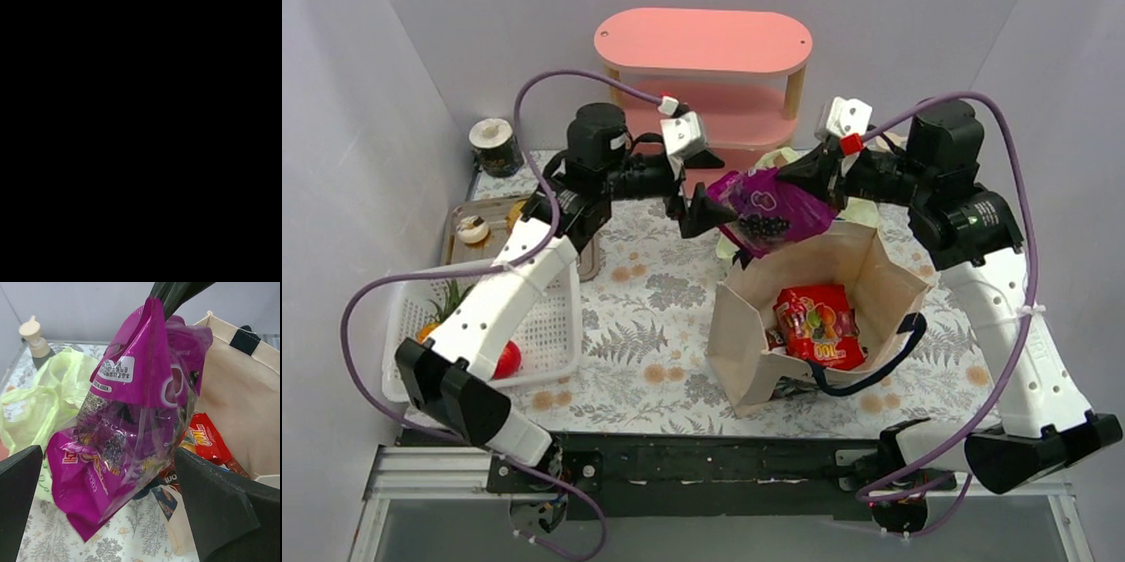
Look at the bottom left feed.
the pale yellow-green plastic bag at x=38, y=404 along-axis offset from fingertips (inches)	8.5
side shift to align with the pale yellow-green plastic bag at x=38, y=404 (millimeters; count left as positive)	+132
